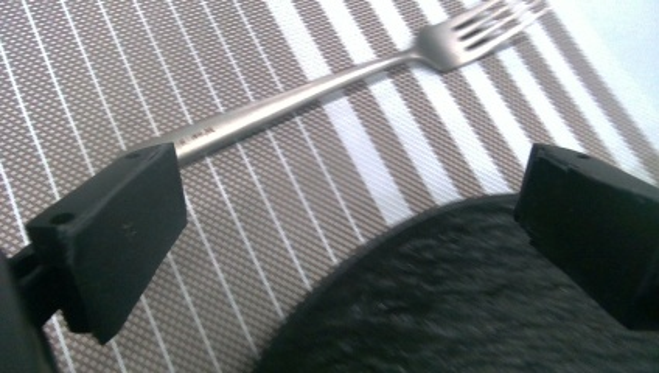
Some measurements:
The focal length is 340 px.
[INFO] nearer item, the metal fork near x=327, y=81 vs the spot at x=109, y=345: spot at x=109, y=345
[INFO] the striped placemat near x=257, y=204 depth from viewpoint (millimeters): 124
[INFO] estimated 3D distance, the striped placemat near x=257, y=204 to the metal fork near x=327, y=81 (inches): 2.3
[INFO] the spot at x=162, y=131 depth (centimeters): 12.5
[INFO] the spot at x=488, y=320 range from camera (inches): 4.5
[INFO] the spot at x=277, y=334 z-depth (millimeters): 94
